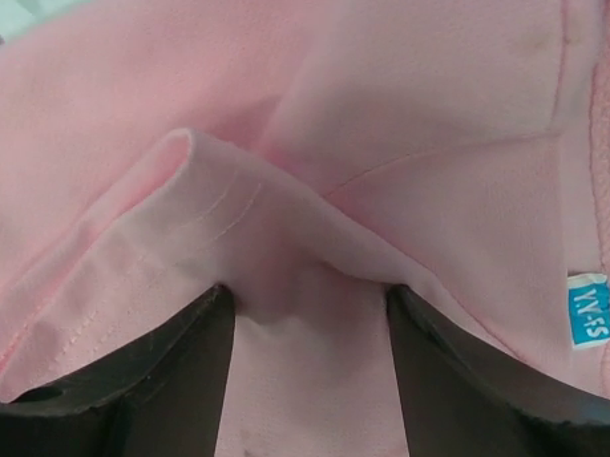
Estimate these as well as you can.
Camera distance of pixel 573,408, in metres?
Around 0.064m
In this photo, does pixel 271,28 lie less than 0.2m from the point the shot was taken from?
Yep
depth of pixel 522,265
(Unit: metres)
Around 0.141m
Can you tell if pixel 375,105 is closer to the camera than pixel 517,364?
Nope
